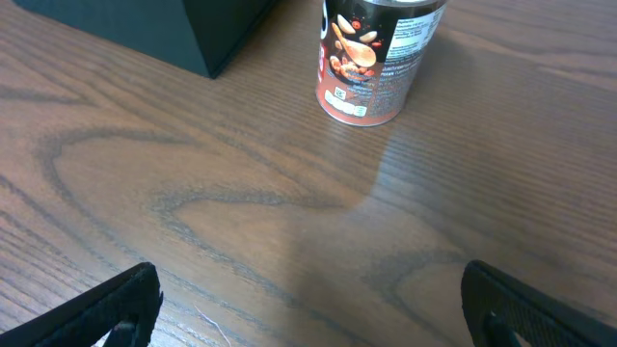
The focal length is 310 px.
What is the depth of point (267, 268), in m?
0.18
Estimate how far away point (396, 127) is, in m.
0.23
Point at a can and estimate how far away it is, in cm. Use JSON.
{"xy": [378, 32], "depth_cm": 15.4}
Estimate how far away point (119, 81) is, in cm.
23.9
